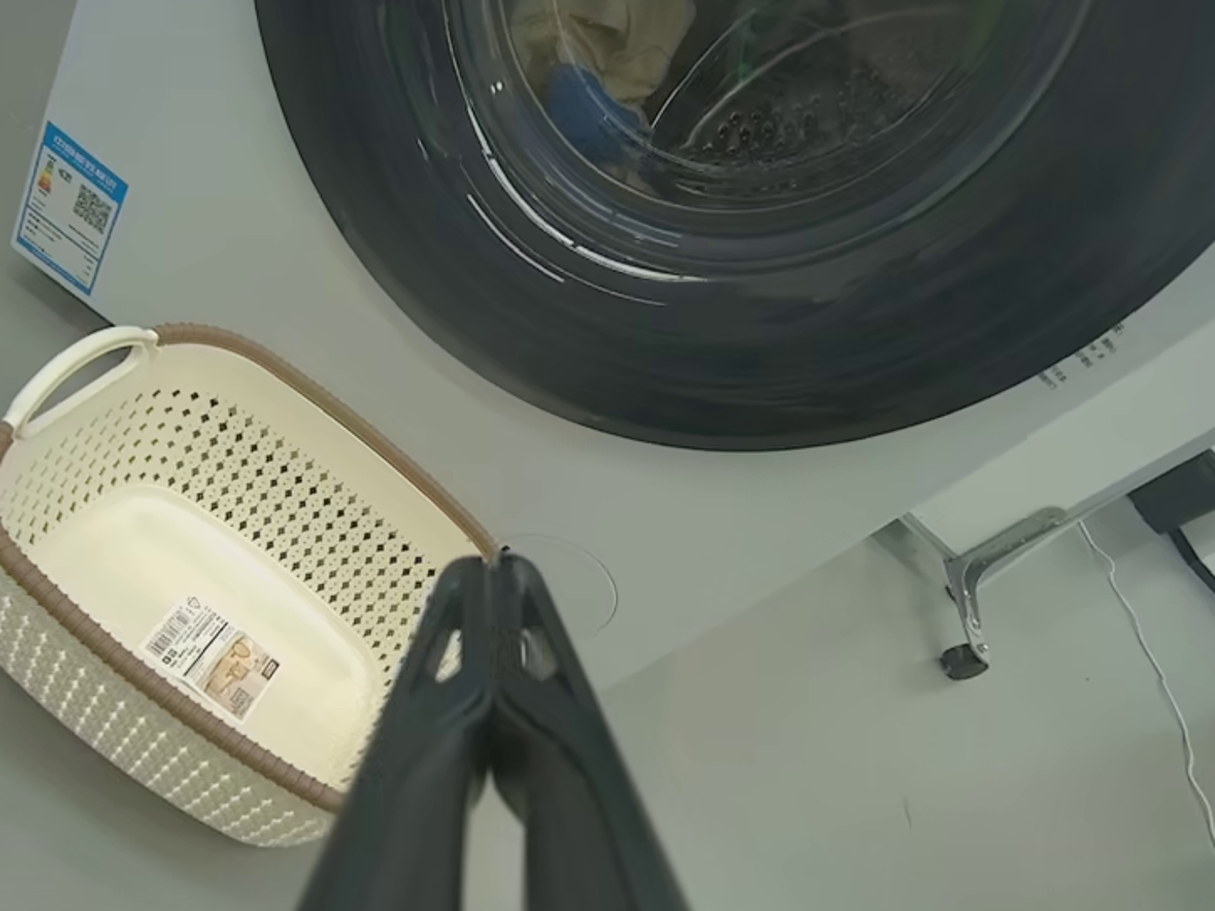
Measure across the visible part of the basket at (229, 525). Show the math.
Actual size ≈ 23.8 cm
Edges: (83, 739), (321, 392)
Size in the image = √((321 - 83)² + (739 - 392)²) = 421 px
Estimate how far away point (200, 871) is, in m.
0.451
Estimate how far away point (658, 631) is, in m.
0.619
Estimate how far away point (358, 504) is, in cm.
54.9
